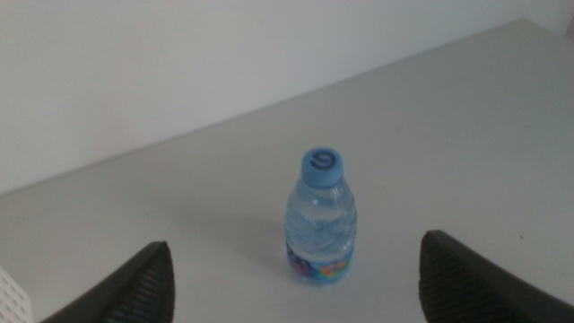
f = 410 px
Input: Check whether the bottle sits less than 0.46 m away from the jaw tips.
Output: yep
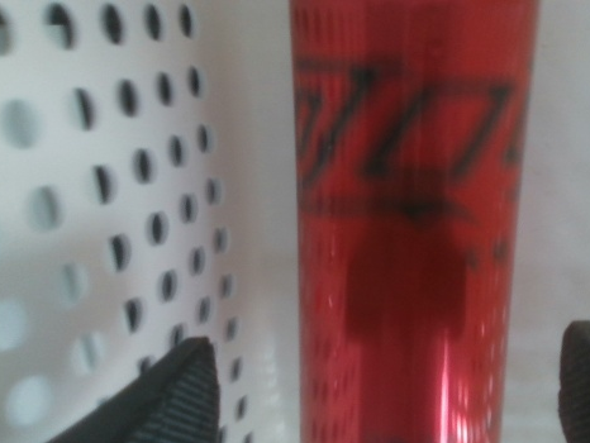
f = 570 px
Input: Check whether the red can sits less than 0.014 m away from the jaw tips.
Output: nope
